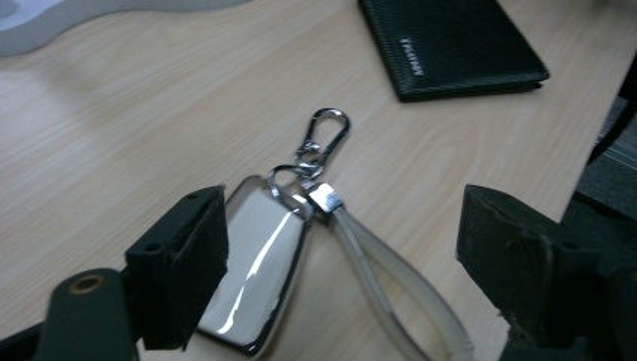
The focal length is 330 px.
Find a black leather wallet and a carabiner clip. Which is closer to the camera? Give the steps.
Black leather wallet: at (457, 51), depth ≈ 20.6 cm
Carabiner clip: at (310, 160), depth ≈ 16.4 cm
Compare the depths: 16.4 < 20.6
Answer: carabiner clip
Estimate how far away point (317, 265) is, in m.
0.138
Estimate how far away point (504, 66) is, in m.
0.201
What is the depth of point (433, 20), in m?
0.222
